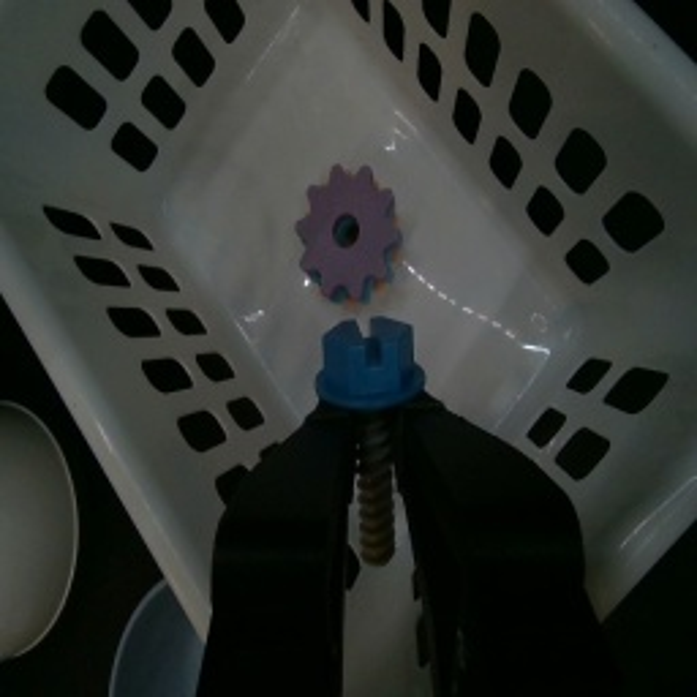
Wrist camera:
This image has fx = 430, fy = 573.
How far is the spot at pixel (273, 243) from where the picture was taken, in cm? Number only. 24.8
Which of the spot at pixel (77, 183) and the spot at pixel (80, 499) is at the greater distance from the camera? spot at pixel (80, 499)
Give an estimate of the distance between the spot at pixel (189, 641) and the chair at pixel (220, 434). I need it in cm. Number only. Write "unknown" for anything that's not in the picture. unknown
